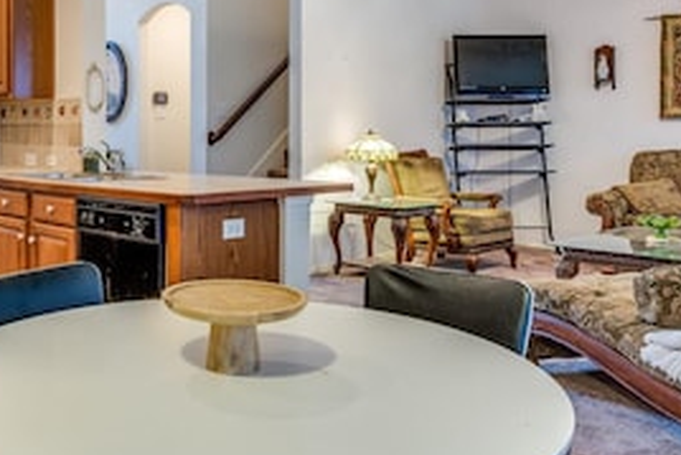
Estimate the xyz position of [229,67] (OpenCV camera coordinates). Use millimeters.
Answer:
(-1134, -1634, 7889)

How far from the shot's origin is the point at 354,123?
688 cm

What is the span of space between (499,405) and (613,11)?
703 cm

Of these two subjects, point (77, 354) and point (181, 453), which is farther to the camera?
point (77, 354)

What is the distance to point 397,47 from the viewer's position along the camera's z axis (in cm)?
726

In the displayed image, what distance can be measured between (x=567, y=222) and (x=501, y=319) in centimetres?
641

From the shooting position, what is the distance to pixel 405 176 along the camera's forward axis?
678cm

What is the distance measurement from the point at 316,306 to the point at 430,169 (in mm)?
5208

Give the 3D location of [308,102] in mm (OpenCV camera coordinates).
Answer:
(-272, -1010, 6360)

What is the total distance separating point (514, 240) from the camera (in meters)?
7.43

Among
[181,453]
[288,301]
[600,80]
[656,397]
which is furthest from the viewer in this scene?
[600,80]

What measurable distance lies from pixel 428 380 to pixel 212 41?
22.4ft

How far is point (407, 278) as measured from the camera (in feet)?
6.63

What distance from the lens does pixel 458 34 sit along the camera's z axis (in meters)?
7.97

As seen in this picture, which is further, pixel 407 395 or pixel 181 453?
pixel 407 395

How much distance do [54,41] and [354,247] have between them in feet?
10.8

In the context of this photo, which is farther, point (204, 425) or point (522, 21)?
point (522, 21)

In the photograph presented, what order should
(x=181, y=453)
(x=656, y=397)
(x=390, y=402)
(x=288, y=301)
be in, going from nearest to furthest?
(x=181, y=453), (x=390, y=402), (x=288, y=301), (x=656, y=397)

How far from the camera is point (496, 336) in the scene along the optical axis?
73.0 inches

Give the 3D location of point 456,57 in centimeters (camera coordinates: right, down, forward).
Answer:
(105, -161, 757)

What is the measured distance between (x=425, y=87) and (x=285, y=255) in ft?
14.6

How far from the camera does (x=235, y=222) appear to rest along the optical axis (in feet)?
11.1

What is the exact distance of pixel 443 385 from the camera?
134 cm
